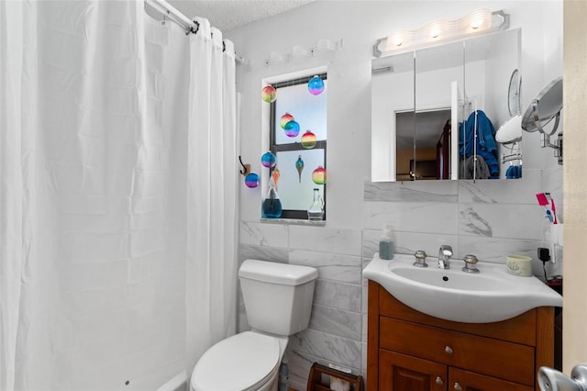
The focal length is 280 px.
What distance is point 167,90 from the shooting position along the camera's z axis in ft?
4.63

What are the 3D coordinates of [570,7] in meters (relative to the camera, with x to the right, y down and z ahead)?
(0.42, -0.29, 0.43)

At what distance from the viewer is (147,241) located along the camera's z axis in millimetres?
1302

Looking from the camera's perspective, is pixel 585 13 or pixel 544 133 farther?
pixel 544 133

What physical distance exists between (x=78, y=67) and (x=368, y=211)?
1419mm

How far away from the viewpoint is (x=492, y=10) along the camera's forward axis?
1.29 meters

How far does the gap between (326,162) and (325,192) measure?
0.58 feet

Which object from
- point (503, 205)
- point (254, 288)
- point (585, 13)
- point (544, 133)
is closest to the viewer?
point (585, 13)

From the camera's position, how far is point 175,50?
1.45m

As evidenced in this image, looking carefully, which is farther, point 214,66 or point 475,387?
point 214,66

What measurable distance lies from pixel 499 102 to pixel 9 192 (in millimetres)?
1843

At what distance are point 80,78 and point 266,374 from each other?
138 cm

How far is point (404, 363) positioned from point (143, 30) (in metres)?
1.77

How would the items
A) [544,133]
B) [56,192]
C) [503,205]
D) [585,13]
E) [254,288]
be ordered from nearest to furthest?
[585,13] → [544,133] → [56,192] → [503,205] → [254,288]

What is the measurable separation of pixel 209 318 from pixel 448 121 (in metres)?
1.62

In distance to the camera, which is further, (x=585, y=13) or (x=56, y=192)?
(x=56, y=192)

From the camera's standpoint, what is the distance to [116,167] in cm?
116

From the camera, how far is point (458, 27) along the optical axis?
1329 millimetres

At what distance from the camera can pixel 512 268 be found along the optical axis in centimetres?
116

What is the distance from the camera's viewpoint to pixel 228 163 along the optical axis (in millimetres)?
1763

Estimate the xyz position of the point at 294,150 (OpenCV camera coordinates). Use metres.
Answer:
(0.01, -0.30, 1.90)

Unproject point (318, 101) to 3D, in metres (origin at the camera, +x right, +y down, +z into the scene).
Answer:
(0.17, -0.62, 1.84)

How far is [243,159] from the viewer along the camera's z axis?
1.94 meters
